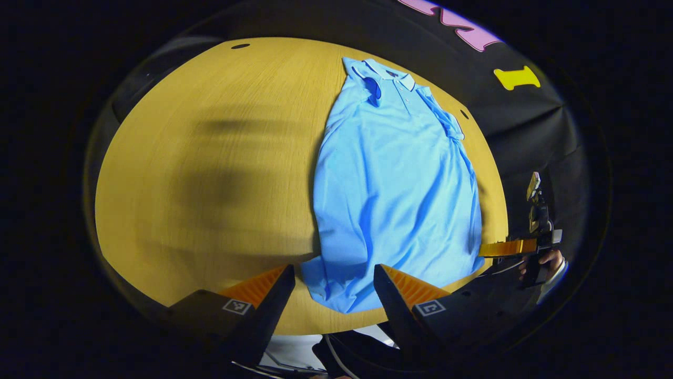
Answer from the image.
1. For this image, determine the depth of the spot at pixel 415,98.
The spot at pixel 415,98 sits about 319 millimetres away.
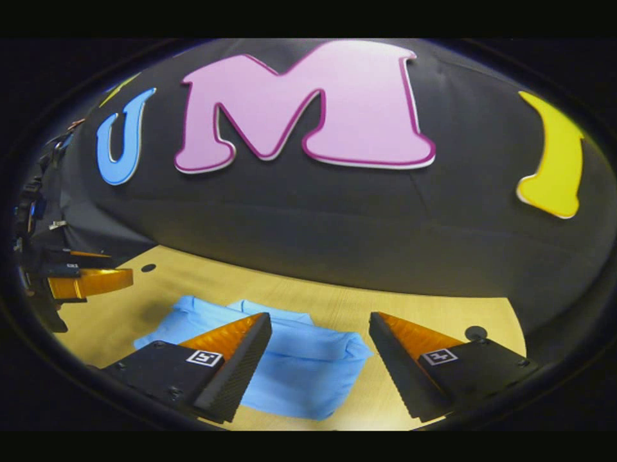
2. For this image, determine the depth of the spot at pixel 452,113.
The spot at pixel 452,113 sits about 159 millimetres away.
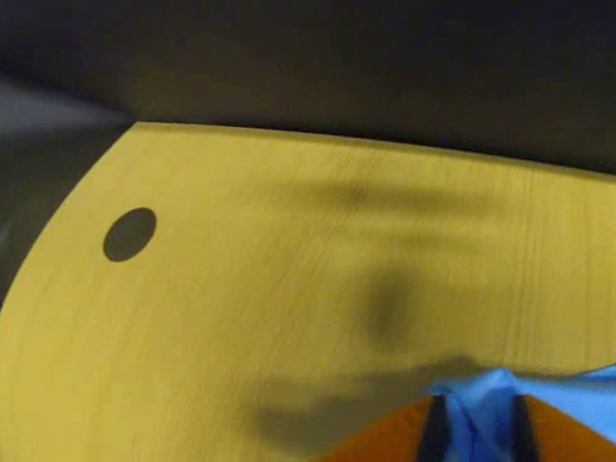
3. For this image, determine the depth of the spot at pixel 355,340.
The spot at pixel 355,340 sits about 205 millimetres away.
